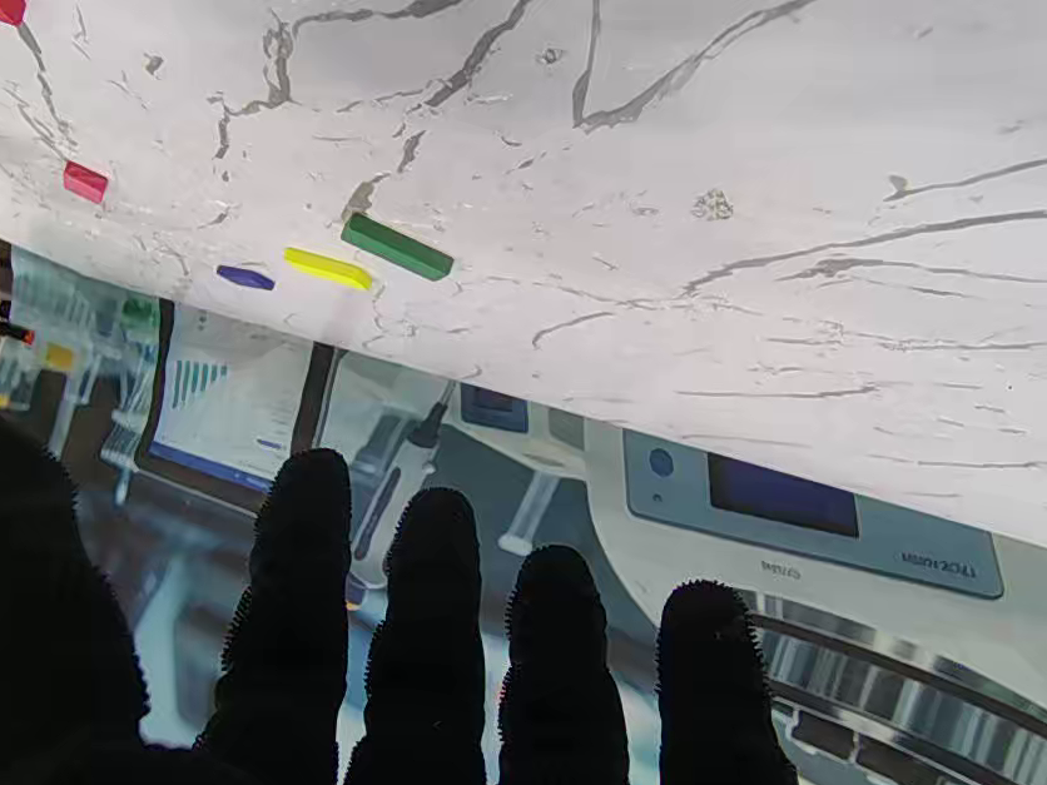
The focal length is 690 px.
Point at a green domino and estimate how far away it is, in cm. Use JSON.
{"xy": [371, 236], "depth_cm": 25.8}
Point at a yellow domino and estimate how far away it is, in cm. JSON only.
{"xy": [321, 271], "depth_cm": 35.2}
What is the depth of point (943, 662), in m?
0.56
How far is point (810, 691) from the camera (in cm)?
59.4
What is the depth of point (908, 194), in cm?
12.5
